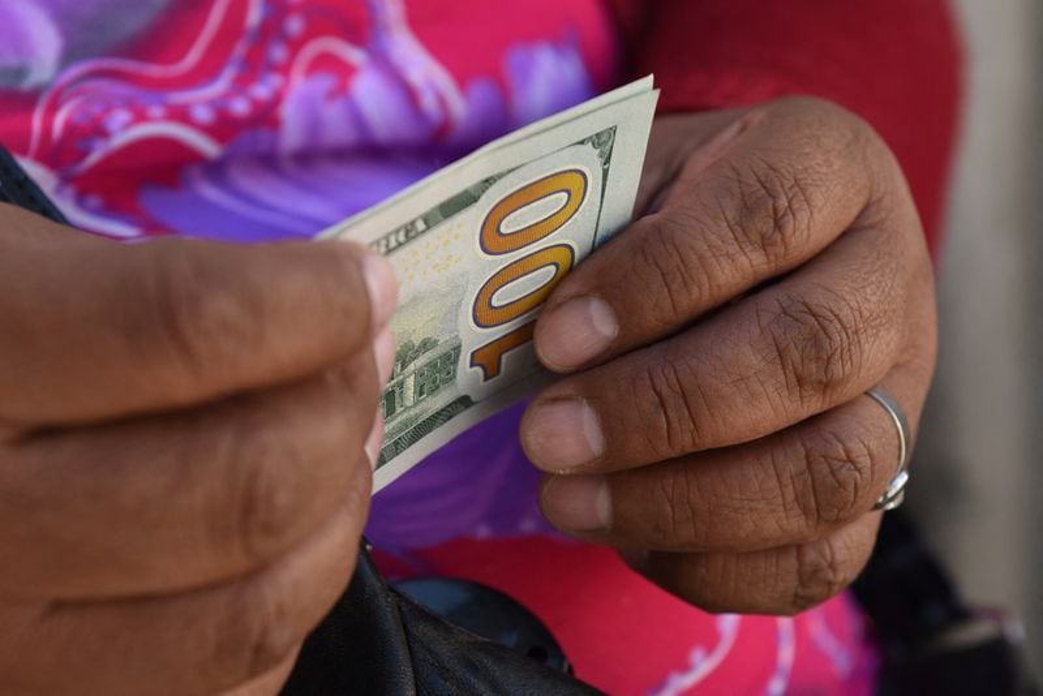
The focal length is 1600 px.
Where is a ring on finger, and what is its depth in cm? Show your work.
Pixel: (904, 450)
Endpoints: (889, 392), (897, 506)
Size in the image = √((897 − 889)² + (506 − 392)²) = 114 px
True size ≈ 2.3 cm
Distance from the camera = focal length × true size / size in the image = 1600 × 2.3 / 114 = 32.3 cm
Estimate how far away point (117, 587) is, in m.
0.219
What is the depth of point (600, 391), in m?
0.292
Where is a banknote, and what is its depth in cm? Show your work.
Pixel: (493, 261)
Endpoints: (376, 488), (649, 77)
Size in the image = √((649 − 376)² + (488 − 77)²) = 493 px
True size ≈ 9.0 cm
Distance from the camera = focal length × true size / size in the image = 1600 × 9.0 / 493 = 29.2 cm
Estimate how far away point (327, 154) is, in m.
0.344
